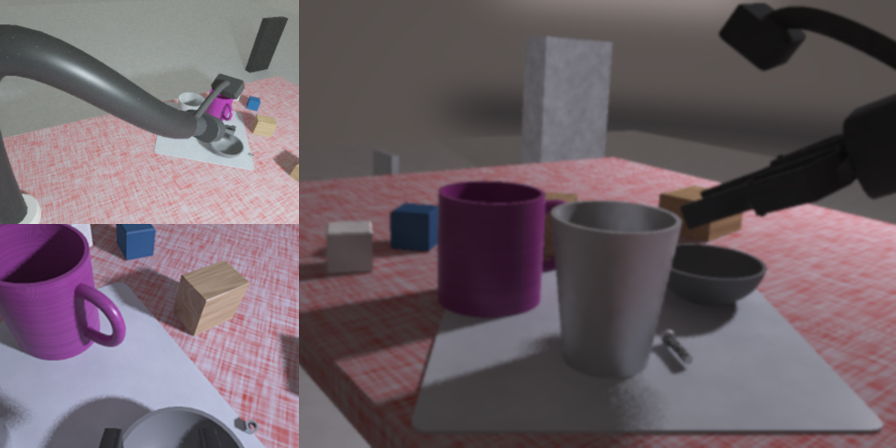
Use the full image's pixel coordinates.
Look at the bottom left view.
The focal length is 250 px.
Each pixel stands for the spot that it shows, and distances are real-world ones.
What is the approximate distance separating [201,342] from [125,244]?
14.4 cm

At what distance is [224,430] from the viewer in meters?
0.154

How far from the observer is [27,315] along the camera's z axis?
0.550 feet

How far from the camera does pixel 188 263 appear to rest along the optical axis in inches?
12.24

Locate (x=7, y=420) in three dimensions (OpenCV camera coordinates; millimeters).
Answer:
(-103, 61, 178)

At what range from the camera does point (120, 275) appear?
287 millimetres

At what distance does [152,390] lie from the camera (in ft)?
0.656

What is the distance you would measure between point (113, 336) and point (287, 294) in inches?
8.82

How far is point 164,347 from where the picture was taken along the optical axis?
0.748 ft

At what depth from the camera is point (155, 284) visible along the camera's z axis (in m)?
0.283

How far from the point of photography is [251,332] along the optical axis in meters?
0.249

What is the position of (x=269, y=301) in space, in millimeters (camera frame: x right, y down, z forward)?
(137, -39, 280)
